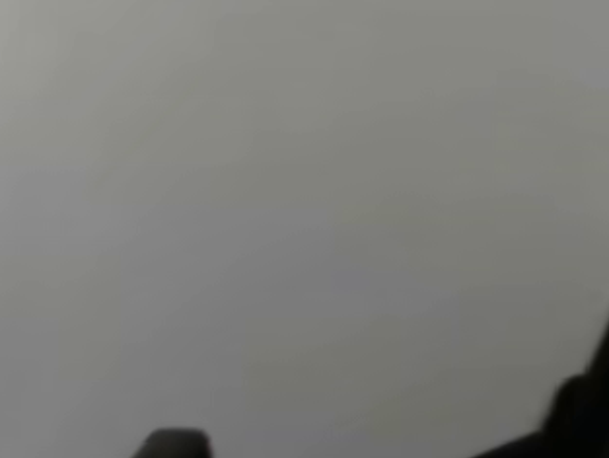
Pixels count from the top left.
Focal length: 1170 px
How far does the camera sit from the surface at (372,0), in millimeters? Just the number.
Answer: 316
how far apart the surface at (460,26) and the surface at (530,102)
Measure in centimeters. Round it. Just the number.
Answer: 3
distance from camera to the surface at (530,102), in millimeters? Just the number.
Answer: 303
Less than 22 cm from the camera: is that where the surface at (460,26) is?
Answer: no
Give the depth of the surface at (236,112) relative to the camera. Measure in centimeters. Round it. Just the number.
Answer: 31
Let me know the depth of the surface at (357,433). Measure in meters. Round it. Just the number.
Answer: 0.29
